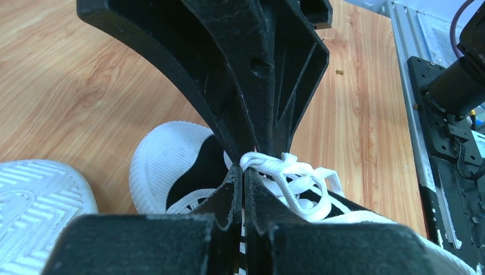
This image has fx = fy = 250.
**Question:** To push the shoe located at (x=46, y=194) toward the metal cylinder located at (x=457, y=88), should I put my hand on the right or left side of the shoe located at (x=46, y=194), as seen from the camera?
**Answer:** left

**Question:** Shove the shoe located at (x=46, y=194) away from the metal cylinder located at (x=457, y=88): does it go left or right in this picture?
**Answer:** left

